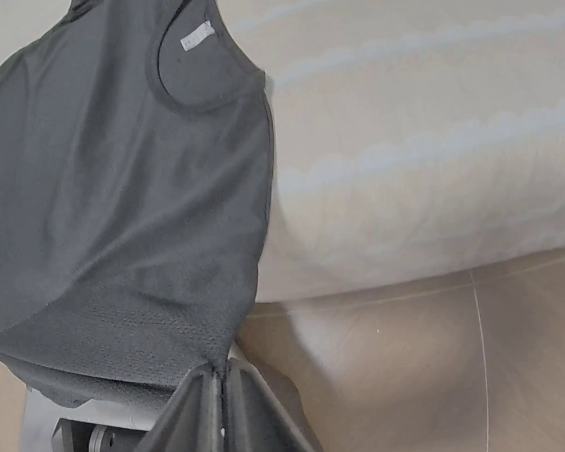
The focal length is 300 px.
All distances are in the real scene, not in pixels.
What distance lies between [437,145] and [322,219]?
8.2 centimetres

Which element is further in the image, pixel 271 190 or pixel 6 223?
pixel 6 223

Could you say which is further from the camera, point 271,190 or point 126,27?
point 126,27

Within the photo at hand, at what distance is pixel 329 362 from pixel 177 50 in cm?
54.3

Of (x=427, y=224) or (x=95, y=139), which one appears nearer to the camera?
(x=427, y=224)

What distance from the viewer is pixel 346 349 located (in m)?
0.541

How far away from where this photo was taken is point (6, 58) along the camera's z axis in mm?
335

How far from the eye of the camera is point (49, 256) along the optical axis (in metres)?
0.188

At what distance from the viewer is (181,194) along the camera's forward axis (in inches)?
6.97

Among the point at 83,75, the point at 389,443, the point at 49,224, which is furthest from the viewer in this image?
the point at 389,443

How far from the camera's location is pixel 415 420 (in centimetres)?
47.5

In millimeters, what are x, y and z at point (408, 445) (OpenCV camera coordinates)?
(242, 386, 463)

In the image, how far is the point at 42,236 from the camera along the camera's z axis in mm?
197

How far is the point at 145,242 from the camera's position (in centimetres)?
17.5

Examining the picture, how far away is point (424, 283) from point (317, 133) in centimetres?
47.6

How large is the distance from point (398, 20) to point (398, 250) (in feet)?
0.549

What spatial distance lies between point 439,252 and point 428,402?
410 millimetres

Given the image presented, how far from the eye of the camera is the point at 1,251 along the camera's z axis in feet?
0.670

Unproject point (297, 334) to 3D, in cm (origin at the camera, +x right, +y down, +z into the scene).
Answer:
(3.3, 20.8, 56.7)

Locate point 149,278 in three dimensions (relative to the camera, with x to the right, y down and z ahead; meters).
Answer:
(-0.080, 0.033, 0.169)

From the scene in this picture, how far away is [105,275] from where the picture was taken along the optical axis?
17.5cm

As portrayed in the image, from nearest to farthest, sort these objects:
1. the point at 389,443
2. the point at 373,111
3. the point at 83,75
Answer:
the point at 373,111 < the point at 83,75 < the point at 389,443

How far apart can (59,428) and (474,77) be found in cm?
64.7
